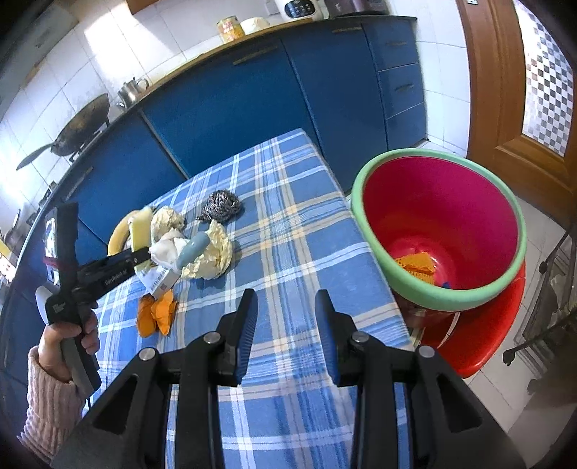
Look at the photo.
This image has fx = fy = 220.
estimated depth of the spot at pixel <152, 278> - 10.3 in.
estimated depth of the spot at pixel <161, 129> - 19.5 in.
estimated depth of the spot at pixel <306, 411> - 5.1 in.
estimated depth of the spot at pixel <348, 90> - 26.9 in.
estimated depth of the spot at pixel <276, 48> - 19.3 in.
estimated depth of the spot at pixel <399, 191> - 13.2 in.
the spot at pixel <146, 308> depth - 8.9 in.
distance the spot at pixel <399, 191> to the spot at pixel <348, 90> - 23.7 in.
